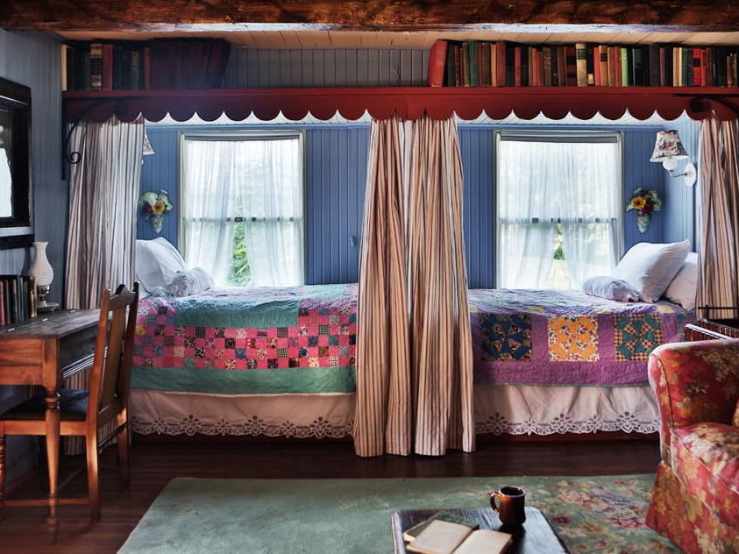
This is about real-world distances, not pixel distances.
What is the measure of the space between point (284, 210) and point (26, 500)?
10.7ft

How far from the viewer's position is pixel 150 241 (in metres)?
5.03

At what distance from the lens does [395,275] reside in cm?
392

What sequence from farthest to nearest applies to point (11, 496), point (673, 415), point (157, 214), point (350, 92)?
point (157, 214) > point (350, 92) > point (11, 496) > point (673, 415)

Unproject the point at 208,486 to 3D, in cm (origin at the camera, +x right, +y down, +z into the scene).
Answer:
(-84, 109, 340)

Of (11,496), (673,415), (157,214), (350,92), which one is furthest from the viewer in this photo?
(157,214)

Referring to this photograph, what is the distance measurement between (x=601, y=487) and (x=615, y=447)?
0.74 meters

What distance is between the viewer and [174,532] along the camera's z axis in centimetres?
288

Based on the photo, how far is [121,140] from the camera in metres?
4.05

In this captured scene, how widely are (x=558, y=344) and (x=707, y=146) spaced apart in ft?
5.05

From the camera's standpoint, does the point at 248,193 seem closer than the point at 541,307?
No

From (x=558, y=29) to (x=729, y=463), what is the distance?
93.5 inches

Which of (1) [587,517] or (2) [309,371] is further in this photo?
(2) [309,371]

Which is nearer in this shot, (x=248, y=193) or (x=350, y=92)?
(x=350, y=92)

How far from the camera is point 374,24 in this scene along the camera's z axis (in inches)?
135

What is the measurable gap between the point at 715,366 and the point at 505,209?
324 centimetres

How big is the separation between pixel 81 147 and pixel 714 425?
12.1 ft

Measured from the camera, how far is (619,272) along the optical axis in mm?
5240

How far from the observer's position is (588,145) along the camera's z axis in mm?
5800

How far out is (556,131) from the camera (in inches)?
228

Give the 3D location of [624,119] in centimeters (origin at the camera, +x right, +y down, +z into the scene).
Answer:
(203, -125, 516)

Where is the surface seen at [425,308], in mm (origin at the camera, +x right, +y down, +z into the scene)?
(339, 188, 3941)

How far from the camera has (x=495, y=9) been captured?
11.1 ft
